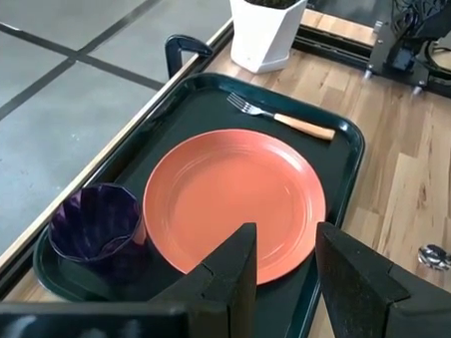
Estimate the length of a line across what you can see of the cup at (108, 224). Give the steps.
True size ≈ 8.5 cm
Endpoints: (85, 266), (128, 191)
Apparent size = √((128 - 85)² + (266 - 191)²) = 86 px
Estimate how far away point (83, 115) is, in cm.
171.0
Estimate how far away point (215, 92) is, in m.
0.622
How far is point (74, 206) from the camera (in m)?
0.347
